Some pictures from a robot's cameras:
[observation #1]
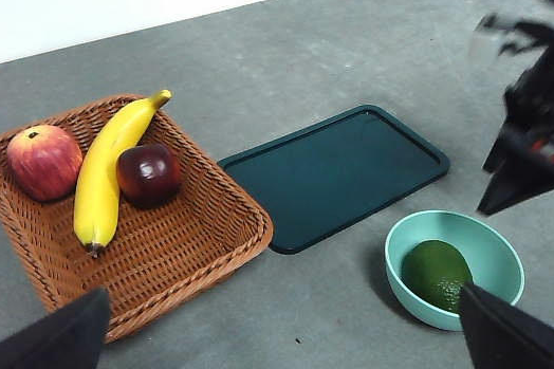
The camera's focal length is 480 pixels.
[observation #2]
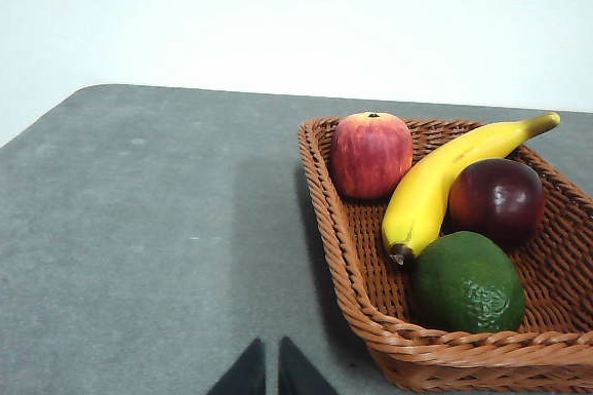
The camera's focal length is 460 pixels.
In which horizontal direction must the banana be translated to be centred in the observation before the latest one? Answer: right
